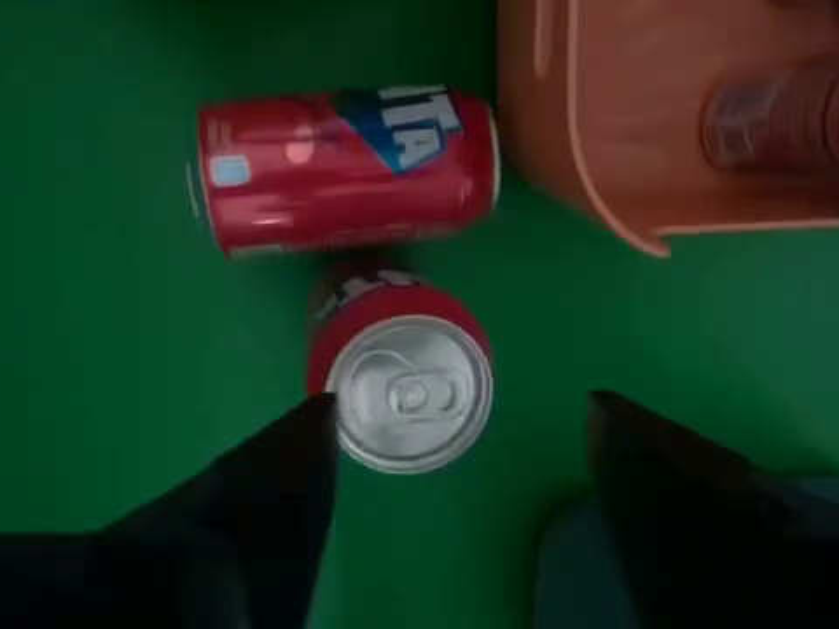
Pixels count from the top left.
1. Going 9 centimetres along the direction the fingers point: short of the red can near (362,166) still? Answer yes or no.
Yes.
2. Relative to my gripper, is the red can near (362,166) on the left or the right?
Left.
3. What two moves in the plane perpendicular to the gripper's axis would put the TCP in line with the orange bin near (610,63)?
10 centimetres right, 8 centimetres up.
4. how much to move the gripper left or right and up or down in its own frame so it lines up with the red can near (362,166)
2 centimetres left, 3 centimetres up.
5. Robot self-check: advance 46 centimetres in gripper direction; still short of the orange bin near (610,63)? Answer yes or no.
No.
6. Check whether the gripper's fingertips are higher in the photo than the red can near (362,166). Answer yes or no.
No.
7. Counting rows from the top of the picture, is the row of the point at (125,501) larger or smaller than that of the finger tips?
Larger.
